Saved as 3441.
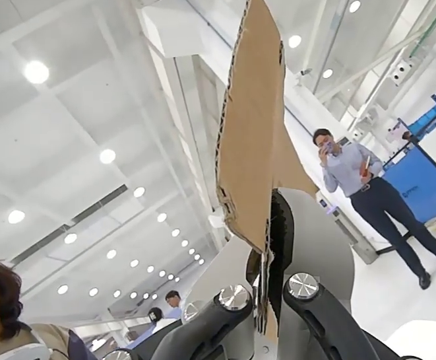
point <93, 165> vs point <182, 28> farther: Point <93, 165>.
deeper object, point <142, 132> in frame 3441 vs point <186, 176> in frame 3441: Point <186, 176> in frame 3441.
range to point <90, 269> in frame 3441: 5.56 meters.
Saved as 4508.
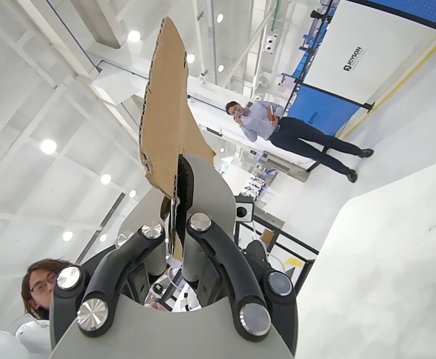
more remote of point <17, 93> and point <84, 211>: Point <84, 211>.
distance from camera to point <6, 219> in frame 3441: 4.12 meters.
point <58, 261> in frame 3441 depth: 5.00 meters.
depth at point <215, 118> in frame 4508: 3.24 meters.
